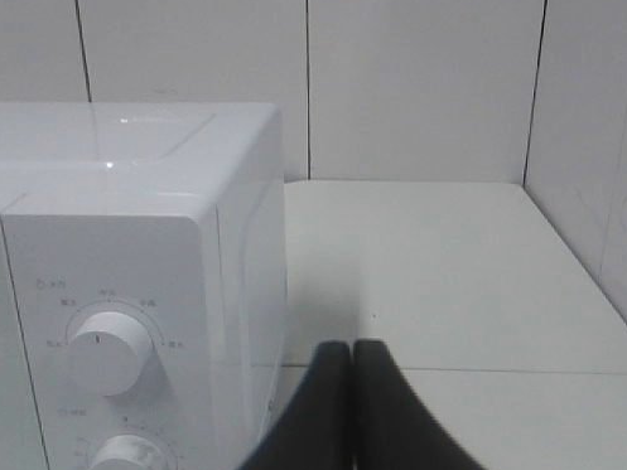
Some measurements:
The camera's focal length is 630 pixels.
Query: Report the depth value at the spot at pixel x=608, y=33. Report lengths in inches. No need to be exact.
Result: 27 inches
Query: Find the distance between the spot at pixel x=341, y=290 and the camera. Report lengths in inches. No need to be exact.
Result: 28 inches
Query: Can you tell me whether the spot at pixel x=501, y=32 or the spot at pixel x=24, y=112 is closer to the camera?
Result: the spot at pixel x=24, y=112
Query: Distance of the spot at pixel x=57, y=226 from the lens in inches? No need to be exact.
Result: 11 inches
